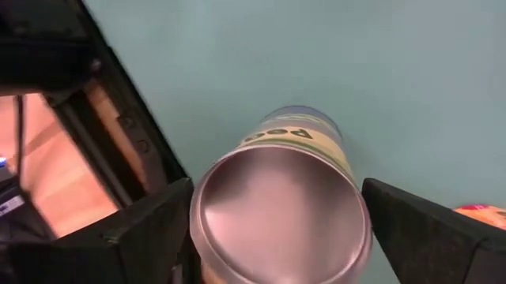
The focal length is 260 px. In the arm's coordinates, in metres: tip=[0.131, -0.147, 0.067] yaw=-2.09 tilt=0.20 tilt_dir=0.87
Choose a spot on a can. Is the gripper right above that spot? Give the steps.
Can: pixel (281, 209)
Spot straight below the gripper: (279, 188)
Error right in the image ≈ 0.003 m
Error up in the image ≈ 0.002 m
Image right, in the arm's axes = (cos(yaw), sin(yaw)) = (cos(-2.09), sin(-2.09)) = (-0.496, -0.868)
Image up, in the arm's axes = (-sin(yaw), cos(yaw)) = (0.868, -0.496)
Move = error right × image right + error up × image up = 0.003 × (-0.496, -0.868) + 0.002 × (0.868, -0.496) = (0.000, -0.004) m
New position = tip + move = (0.131, -0.147) + (0.000, -0.004) = (0.131, -0.151) m
Length of the move = √(0.000² + (-0.004)²) = 0.004 m
Lined up (within 0.02 m)? 0.004 < 0.02, so yes
